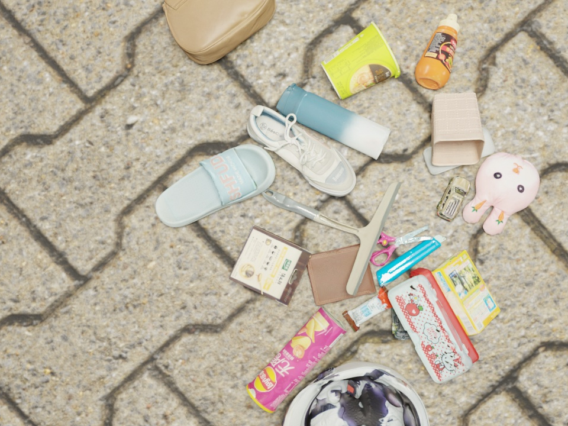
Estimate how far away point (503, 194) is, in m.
1.020
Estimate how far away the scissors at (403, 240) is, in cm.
105.5
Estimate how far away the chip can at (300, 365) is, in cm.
103.1
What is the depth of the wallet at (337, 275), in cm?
105.4
